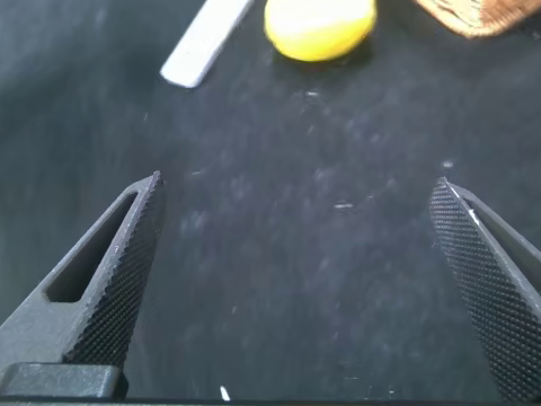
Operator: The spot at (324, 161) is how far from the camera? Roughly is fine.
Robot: 27 centimeters
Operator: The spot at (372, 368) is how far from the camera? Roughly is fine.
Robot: 21 centimeters
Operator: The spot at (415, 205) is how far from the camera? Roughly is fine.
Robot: 24 centimeters
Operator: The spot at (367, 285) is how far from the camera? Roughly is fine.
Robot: 23 centimeters
